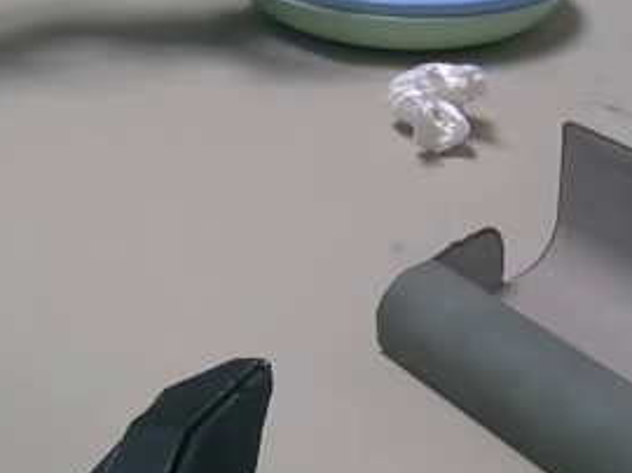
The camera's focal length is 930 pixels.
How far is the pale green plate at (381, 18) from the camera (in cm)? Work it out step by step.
Actual size ≈ 13.9 cm
Edge pixels: (269, 14), (535, 24)
Size in pixels = sqrt((535 - 269)^2 + (24 - 14)^2) = 266 px
Depth = focal length * actual size / size in pixels = 930 * 13.9 / 266 = 48.6 cm
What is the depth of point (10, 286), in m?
0.293
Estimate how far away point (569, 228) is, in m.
0.319
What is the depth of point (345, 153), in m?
0.383
